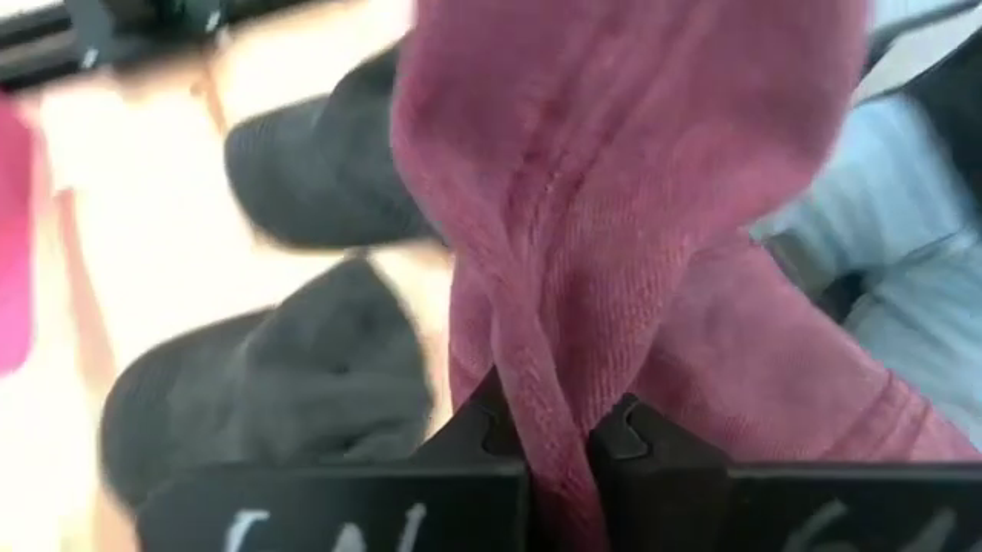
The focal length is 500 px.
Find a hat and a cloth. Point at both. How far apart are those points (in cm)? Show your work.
Hat: at (287, 385), depth ≈ 29.3 cm
Cloth: at (602, 140), depth ≈ 10.9 cm
Gap across the image ≈ 17.3 cm
Depth gap = 29.3 - 10.9 = 18.4 cm
Distance = √(gap across the image² + depth gap²) = √(17.3² + 18.4²) = 25.3 cm
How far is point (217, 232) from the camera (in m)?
0.395
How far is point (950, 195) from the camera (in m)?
0.570
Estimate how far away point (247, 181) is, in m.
0.372
